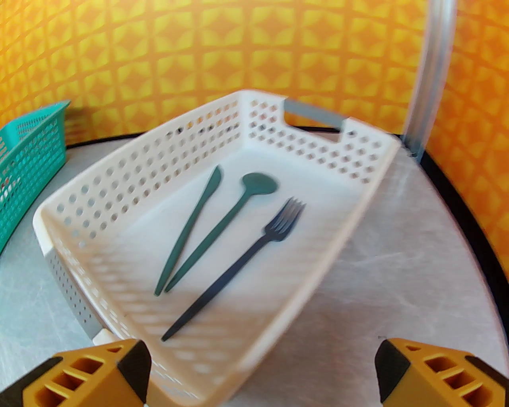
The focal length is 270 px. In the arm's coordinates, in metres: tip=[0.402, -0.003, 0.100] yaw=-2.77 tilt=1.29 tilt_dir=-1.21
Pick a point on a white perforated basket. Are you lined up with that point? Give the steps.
White perforated basket: at (131, 166)
Going straight down, the gripper lands at: (257, 391)
Gap right in the picture: about -0.122 m
Gap up in the picture: about 0.172 m
Picture right, in the arm's axes = (cos(yaw), sin(yaw)) = (cos(-2.77), sin(-2.77)) = (-0.932, -0.363)
Picture up, in the arm's axes = (-sin(yaw), cos(yaw)) = (0.363, -0.932)
Move = gap right * picture right + gap up * picture up = -0.122 * (-0.932, -0.363) + 0.172 * (0.363, -0.932) = (0.176, -0.116) m
New position = tip + move = (0.402, -0.003) + (0.176, -0.116) = (0.578, -0.119) m
Length of the move = sqrt(0.176^2 + (-0.116)^2) = 0.211 m
Lined up (within 0.02 m)? 0.211 >= 0.02, so no
